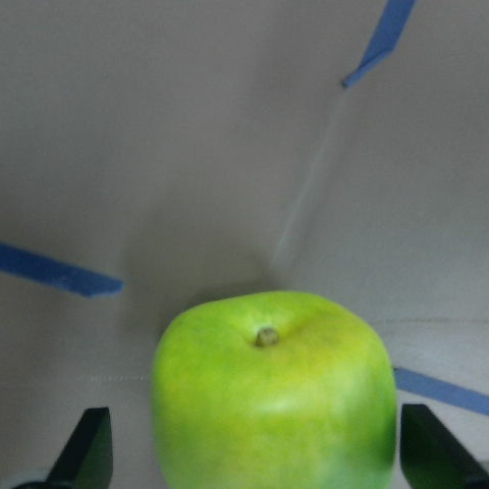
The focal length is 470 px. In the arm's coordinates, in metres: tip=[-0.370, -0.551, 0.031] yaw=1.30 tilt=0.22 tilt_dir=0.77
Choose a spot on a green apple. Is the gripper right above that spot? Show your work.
Green apple: pixel (275, 391)
Spot straight below the gripper: (252, 415)
Error right in the image ≈ 0.001 m
Error up in the image ≈ 0.023 m
Image right, in the arm's axes = (cos(yaw), sin(yaw)) = (cos(1.30), sin(1.30)) = (0.267, 0.964)
Image up, in the arm's axes = (-sin(yaw), cos(yaw)) = (-0.964, 0.267)
Move = error right × image right + error up × image up = 0.001 × (0.267, 0.964) + 0.023 × (-0.964, 0.267) = (-0.022, 0.007) m
New position = tip + move = (-0.370, -0.551) + (-0.022, 0.007) = (-0.392, -0.544) m
Distance to move = √((-0.022)² + 0.007²) = 0.023 m
Lined up (within 0.02 m)? 0.023 ≥ 0.02, so no
